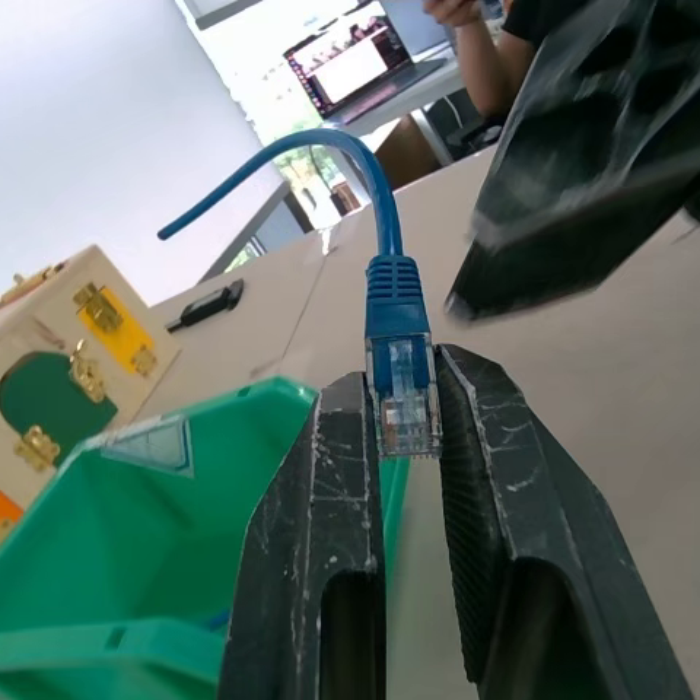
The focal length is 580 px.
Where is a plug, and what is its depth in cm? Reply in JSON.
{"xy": [400, 353], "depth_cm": 9.5}
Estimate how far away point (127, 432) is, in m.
0.28
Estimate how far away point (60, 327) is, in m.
0.52
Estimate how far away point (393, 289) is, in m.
0.10
